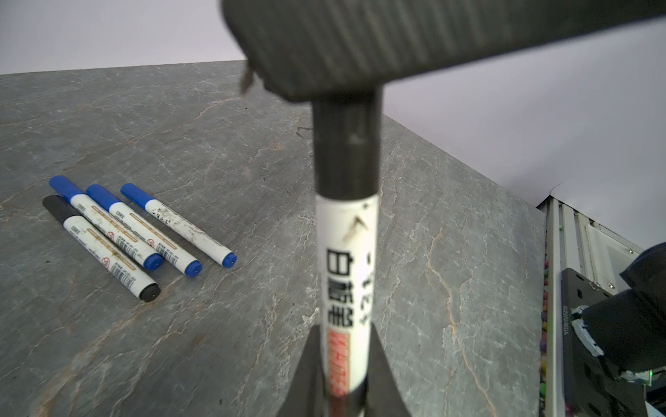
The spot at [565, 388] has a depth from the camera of 220 mm.
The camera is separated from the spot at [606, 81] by 388 mm.
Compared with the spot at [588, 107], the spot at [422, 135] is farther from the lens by 159 mm.
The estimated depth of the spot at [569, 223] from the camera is 441 mm.
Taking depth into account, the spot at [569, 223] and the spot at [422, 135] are 325 mm apart.
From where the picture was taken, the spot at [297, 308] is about 210 mm away.
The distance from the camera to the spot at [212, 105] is 394 mm.
